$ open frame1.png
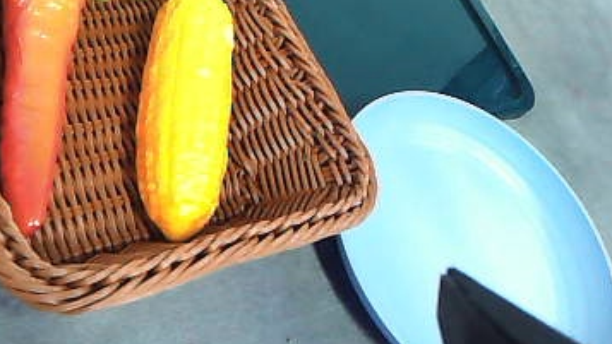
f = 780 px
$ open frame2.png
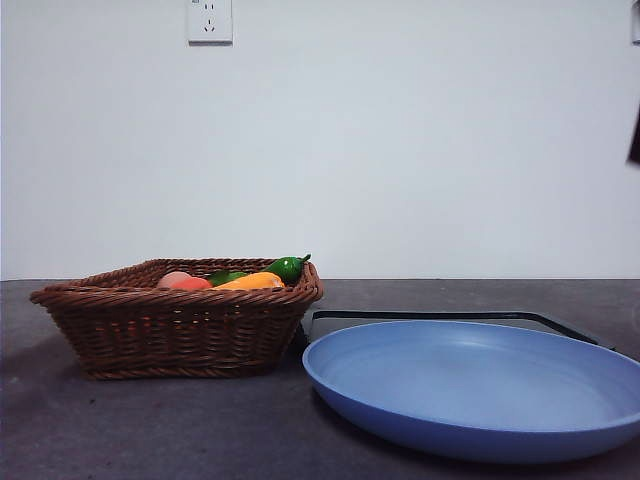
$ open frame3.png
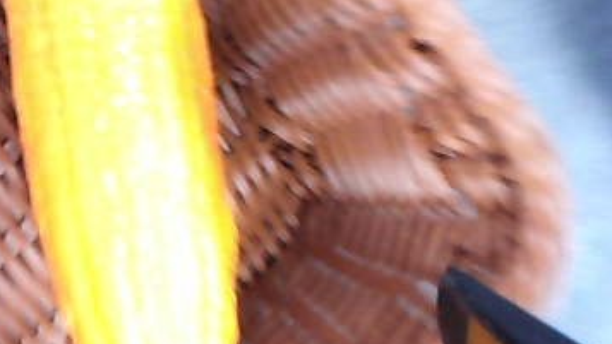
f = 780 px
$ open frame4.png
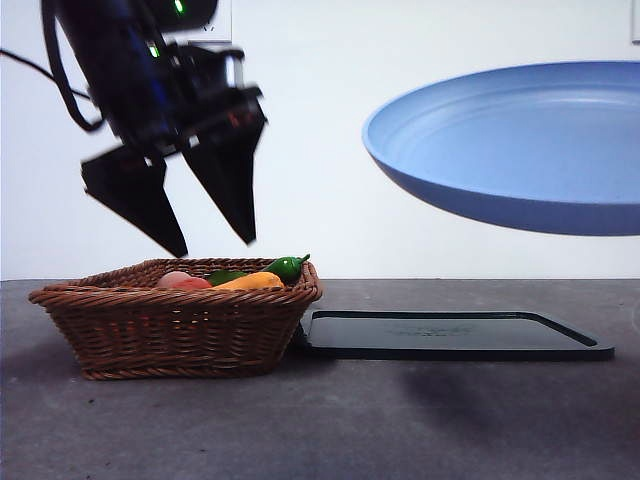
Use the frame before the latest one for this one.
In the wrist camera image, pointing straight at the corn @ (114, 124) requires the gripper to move up.
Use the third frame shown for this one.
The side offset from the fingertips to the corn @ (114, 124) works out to 2.3 centimeters to the left.
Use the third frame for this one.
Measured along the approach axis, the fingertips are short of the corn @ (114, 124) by 4.7 centimeters.
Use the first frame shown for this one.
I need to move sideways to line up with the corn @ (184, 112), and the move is 1.6 centimeters to the left.
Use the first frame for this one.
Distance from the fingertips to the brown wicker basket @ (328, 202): 24.6 centimeters.
